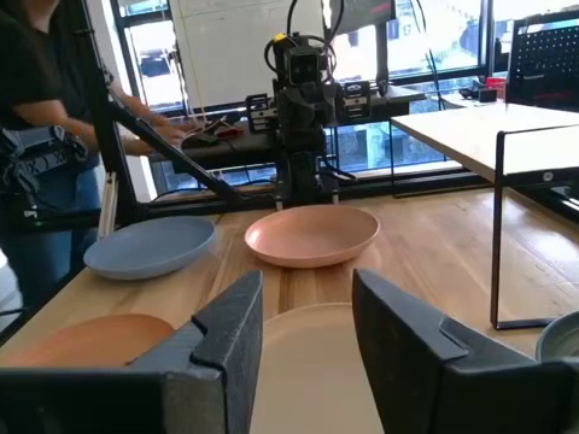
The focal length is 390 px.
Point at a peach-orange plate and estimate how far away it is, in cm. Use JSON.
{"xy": [306, 236], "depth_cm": 61.6}
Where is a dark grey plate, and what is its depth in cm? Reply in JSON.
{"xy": [153, 247], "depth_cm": 65.0}
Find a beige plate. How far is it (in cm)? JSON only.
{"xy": [315, 396], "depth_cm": 31.6}
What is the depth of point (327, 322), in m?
0.404
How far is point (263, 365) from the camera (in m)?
0.357
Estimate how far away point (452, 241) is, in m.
0.536
